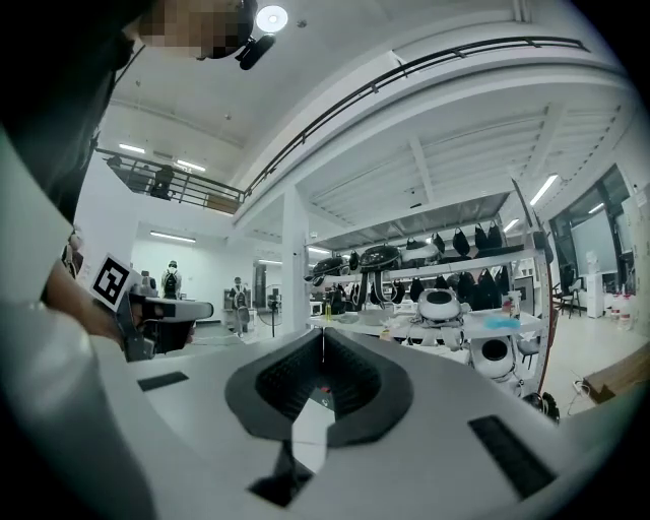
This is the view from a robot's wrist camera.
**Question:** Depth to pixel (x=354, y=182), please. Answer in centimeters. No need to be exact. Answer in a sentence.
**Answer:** Along the camera's viewing axis, pixel (x=354, y=182) is 214 cm out.

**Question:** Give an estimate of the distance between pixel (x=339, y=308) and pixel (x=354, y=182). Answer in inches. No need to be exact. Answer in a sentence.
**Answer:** The distance from pixel (x=339, y=308) to pixel (x=354, y=182) is 70 in.

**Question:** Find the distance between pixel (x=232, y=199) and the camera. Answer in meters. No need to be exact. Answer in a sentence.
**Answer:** Pixel (x=232, y=199) is at a depth of 3.45 m.

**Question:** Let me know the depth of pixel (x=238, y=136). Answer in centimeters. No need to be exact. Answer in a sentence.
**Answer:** Pixel (x=238, y=136) sits 363 cm from the camera.

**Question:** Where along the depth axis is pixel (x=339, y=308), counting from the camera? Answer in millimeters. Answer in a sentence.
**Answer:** Measured from the camera, pixel (x=339, y=308) is 1732 mm away.

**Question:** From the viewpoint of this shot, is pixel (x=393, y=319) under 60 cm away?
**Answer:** No.

